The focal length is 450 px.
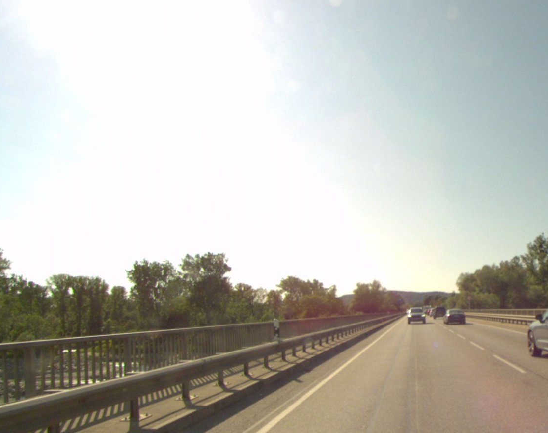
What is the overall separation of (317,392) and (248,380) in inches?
68.6

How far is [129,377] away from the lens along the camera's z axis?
8313 mm

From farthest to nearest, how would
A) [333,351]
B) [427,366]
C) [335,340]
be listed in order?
[335,340] → [333,351] → [427,366]

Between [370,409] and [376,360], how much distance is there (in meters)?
7.27

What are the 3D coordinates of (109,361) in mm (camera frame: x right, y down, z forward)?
(-2513, 2355, 7953)

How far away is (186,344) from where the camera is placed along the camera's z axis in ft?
33.8

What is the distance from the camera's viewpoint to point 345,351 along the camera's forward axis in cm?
1740

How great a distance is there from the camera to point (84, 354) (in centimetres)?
746

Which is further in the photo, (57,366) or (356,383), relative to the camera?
(356,383)

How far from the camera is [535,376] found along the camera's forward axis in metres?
8.23

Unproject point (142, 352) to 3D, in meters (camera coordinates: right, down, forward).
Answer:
(-2.25, 2.46, 8.74)

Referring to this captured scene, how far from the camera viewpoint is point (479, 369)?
384 inches

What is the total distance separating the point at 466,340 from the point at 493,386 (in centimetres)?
1156

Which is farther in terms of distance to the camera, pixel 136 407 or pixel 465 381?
pixel 465 381

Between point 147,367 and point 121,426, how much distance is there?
2.32m

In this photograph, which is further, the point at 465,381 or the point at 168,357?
the point at 168,357

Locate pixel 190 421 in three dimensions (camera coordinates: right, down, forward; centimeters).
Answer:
(-117, 291, 660)

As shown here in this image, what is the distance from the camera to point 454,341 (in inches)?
705

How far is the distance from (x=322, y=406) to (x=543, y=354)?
6744 millimetres

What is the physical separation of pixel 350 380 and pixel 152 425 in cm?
486

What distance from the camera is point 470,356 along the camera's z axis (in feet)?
41.1

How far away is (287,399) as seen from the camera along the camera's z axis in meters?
8.37

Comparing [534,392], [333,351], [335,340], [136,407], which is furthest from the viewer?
[335,340]
